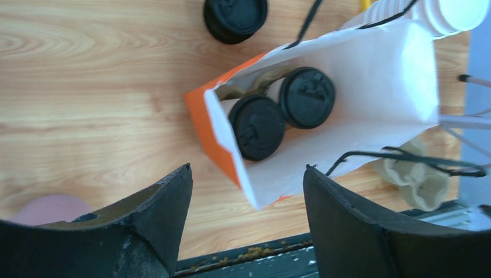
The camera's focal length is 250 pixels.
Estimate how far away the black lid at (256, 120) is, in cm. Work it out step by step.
Actual size ≈ 8.3 cm
Edge pixels: (248, 96), (269, 155)
Apparent size = √((269 − 248)² + (155 − 96)²) = 63 px
Distance from the camera = focal length × actual size ÷ apparent size = 250 × 8.3 ÷ 63 = 32.9 cm
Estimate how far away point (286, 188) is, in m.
0.221
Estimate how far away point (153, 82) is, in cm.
40.7
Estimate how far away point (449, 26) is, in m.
0.309
